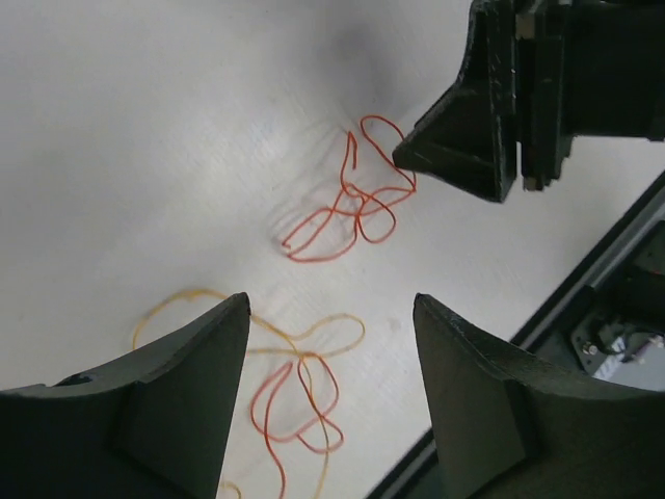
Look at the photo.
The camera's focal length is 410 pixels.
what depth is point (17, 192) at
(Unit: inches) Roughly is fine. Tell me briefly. Approximately 9 inches.
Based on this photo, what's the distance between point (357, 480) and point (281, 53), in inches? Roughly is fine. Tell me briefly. That's roughly 14 inches.
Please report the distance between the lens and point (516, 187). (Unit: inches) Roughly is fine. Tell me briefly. About 14 inches from the camera.
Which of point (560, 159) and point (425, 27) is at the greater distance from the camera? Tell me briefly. I'd go with point (425, 27).
